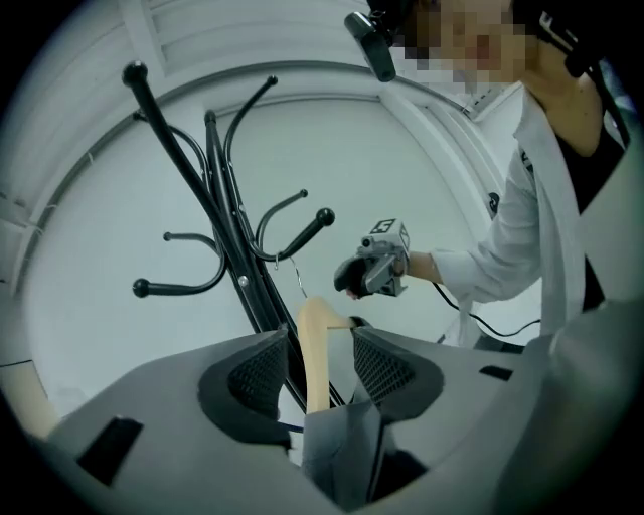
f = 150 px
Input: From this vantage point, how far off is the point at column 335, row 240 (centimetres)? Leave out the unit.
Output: 71.9
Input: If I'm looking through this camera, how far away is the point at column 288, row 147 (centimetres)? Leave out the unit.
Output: 74.4
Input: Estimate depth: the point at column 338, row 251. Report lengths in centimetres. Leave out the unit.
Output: 71.5
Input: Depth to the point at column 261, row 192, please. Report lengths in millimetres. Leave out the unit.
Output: 677
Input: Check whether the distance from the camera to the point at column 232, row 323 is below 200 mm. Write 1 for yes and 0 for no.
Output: 0
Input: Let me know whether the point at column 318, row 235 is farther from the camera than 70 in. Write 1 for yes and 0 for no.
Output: 0
